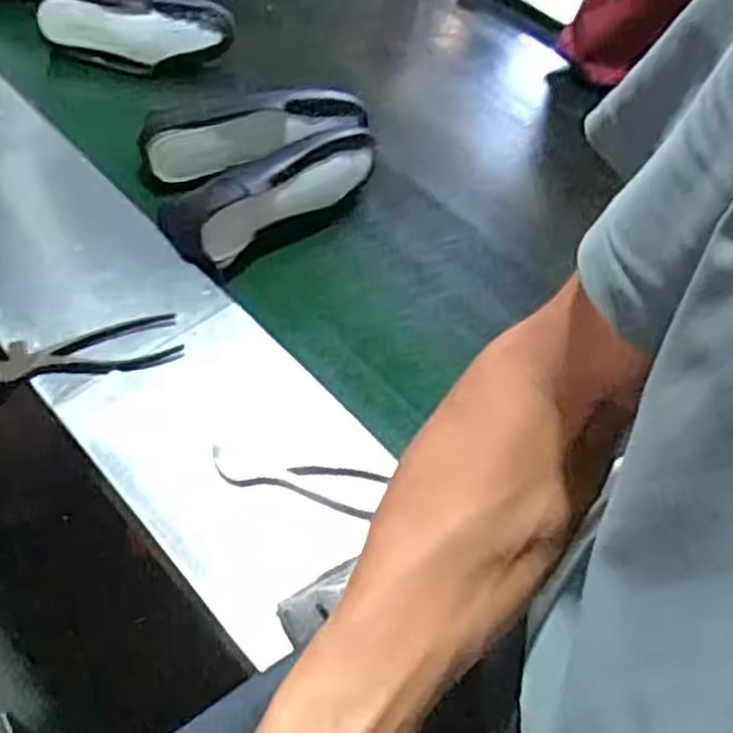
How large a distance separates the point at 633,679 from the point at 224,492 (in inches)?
19.99

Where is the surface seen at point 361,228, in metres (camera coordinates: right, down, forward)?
(-0.013, -0.169, 0.974)

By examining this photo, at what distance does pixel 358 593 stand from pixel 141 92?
1.019m

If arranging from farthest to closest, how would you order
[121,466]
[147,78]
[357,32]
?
[357,32] → [147,78] → [121,466]

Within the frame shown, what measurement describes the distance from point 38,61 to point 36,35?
38 millimetres

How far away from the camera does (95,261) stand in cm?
84.8

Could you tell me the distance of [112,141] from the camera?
1205 mm

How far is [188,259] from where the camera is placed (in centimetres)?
87.1

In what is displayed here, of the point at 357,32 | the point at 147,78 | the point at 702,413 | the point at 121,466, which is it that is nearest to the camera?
the point at 702,413

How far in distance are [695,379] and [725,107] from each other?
0.304ft

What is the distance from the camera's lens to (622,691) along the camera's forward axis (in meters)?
0.327

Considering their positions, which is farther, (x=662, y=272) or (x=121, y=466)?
(x=121, y=466)

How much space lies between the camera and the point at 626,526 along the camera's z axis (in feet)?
1.057

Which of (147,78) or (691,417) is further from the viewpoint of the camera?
(147,78)

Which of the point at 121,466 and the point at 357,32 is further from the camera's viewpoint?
the point at 357,32

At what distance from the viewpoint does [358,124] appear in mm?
1016

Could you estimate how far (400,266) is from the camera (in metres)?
0.954

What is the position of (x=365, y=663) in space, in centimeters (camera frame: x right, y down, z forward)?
(-0.3, 13.1, 34.7)

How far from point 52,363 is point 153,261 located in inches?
6.92

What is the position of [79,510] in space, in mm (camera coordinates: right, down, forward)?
(-490, 241, 1286)

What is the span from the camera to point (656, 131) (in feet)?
1.191

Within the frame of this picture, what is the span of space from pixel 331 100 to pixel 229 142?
0.140 m

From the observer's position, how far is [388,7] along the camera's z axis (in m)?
1.399
